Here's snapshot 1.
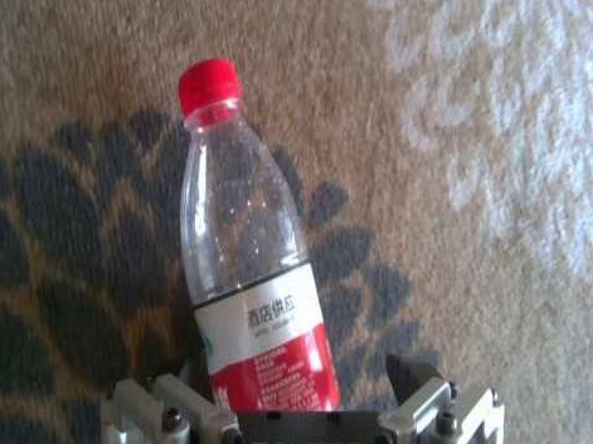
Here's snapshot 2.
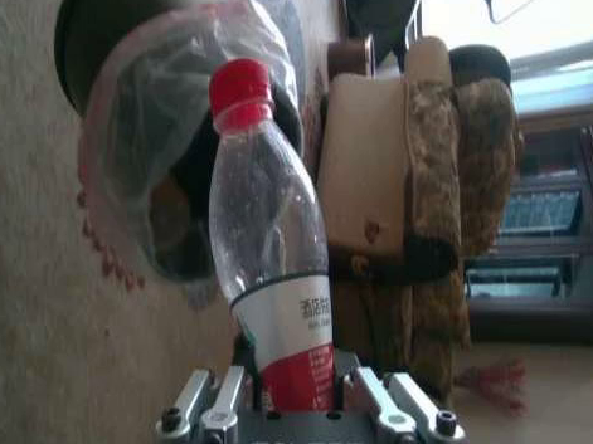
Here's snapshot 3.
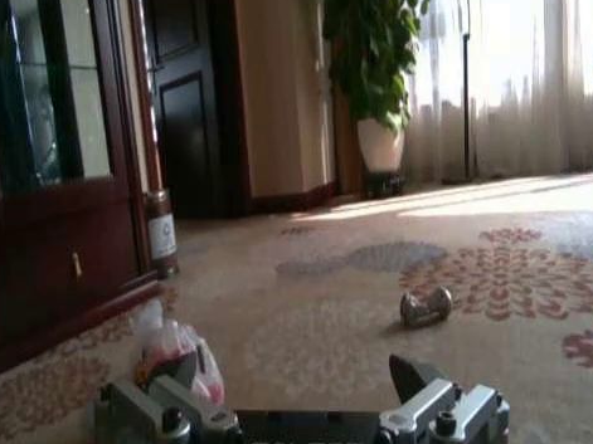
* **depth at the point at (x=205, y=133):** 288.1 cm
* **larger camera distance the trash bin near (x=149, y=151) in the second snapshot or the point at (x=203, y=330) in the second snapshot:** the point at (x=203, y=330) in the second snapshot
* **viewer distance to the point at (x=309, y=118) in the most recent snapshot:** 283.2 cm
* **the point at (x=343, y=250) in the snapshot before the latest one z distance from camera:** 173.2 cm
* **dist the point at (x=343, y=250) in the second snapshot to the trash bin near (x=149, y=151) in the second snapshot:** 138.8 cm
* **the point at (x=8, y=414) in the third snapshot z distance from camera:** 80.1 cm
